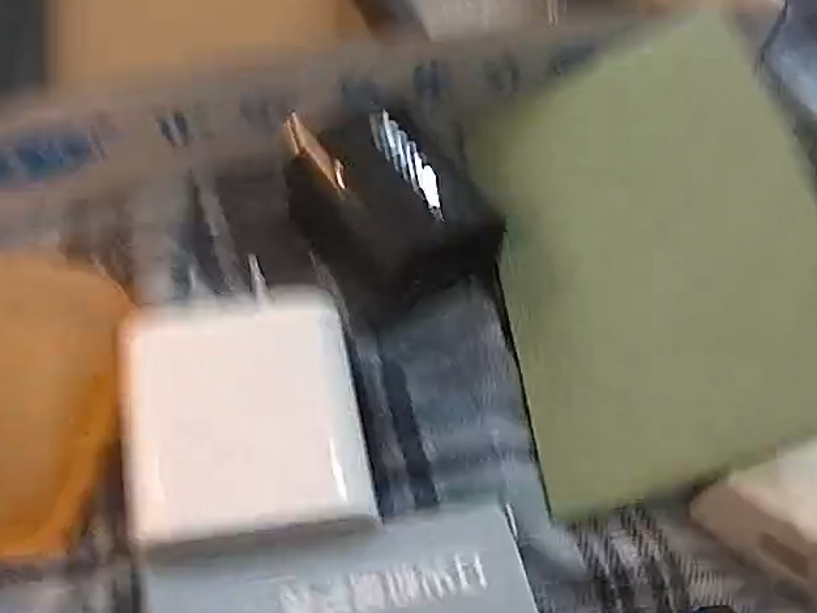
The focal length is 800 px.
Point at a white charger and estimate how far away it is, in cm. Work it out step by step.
Location: (240, 408)
Opposite edges: (125, 430), (357, 403)
Size in pixels = sqrt((357 - 125)^2 + (430 - 403)^2) = 234 px
Actual size ≈ 4.1 cm
Distance = focal length * actual size / size in pixels = 800 * 4.1 / 234 = 14.0 cm
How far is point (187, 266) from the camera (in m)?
0.176
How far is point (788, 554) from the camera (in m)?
0.135
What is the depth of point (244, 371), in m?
0.141
